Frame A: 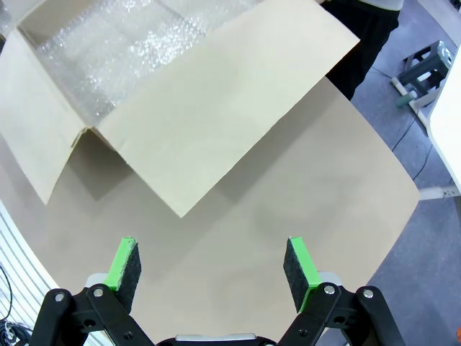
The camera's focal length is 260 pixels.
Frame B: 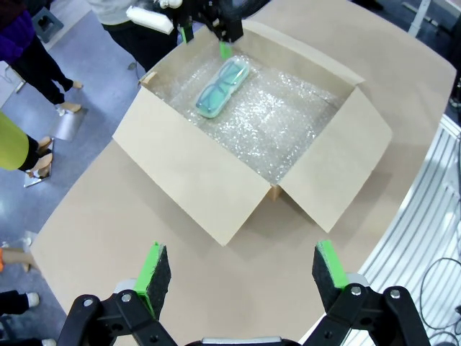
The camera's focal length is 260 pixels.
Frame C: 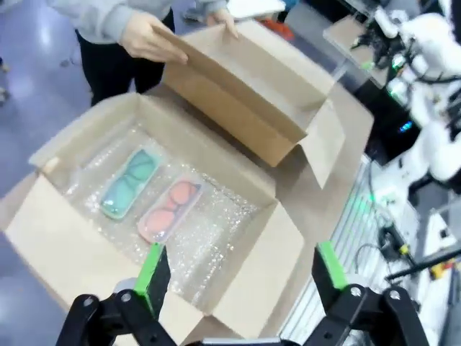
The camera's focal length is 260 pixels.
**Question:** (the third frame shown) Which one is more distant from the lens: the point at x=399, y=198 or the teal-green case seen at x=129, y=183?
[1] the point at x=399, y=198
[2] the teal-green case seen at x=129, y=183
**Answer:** 1

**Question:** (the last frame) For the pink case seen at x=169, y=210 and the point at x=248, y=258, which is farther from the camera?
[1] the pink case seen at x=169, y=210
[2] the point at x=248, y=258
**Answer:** 1

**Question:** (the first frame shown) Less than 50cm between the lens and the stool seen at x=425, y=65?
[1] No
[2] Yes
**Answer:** 1

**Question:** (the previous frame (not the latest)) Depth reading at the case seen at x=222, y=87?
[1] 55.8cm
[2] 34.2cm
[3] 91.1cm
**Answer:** 1

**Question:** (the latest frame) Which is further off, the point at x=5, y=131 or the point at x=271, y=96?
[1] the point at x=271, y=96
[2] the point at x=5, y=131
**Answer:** 2

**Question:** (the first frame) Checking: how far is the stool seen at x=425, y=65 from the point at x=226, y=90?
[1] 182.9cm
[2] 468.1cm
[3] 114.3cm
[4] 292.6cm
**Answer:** 1

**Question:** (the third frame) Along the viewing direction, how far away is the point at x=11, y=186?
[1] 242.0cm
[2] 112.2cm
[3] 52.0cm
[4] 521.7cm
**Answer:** 2

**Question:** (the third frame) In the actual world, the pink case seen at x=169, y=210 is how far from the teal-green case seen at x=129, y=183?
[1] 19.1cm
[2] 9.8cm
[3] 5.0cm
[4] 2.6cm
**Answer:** 2

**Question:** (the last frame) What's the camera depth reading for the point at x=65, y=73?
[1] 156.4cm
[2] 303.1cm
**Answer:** 1

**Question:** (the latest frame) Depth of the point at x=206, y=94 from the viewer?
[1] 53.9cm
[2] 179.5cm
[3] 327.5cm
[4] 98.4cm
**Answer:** 1

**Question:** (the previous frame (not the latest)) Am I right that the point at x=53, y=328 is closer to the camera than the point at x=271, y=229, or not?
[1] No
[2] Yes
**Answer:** 1

